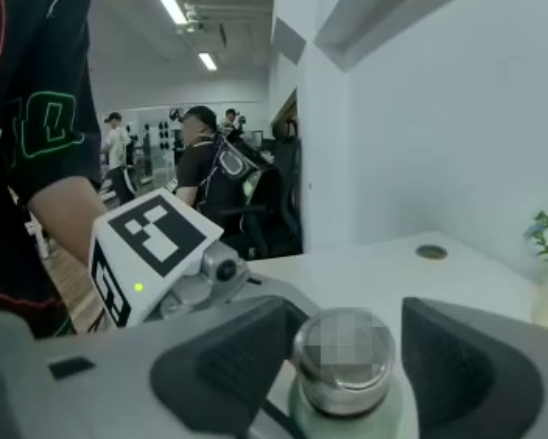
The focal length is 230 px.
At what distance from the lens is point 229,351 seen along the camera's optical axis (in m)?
0.08

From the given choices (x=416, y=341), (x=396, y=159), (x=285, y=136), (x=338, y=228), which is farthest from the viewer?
(x=285, y=136)

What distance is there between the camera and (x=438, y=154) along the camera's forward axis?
1.484 feet

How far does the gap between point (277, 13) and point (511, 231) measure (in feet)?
4.24

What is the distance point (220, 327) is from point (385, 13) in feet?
3.05

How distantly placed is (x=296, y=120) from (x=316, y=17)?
63.0 cm

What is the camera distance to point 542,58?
0.15m

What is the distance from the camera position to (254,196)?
4.364ft

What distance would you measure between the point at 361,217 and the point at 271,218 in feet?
2.06

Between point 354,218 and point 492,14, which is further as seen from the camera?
point 354,218

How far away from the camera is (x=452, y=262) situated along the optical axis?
35.6 cm

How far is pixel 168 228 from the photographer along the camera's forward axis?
172 mm

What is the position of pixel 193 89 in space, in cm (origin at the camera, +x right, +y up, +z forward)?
(-148.4, 215.8, 375.3)

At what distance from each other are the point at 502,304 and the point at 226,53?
4.57m

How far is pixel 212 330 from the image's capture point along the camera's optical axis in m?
0.08

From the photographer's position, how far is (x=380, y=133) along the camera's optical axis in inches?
28.24

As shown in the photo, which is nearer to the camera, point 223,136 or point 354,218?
point 354,218

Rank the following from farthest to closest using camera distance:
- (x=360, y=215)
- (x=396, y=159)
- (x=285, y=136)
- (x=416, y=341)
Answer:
(x=285, y=136), (x=360, y=215), (x=396, y=159), (x=416, y=341)

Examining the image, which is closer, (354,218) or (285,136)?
(354,218)

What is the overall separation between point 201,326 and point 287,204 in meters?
1.37

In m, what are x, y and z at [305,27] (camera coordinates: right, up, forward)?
(0.102, 0.925, 0.913)

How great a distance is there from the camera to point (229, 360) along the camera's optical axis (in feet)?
0.27

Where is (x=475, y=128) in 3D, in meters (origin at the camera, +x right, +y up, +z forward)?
(0.389, 0.174, 0.325)
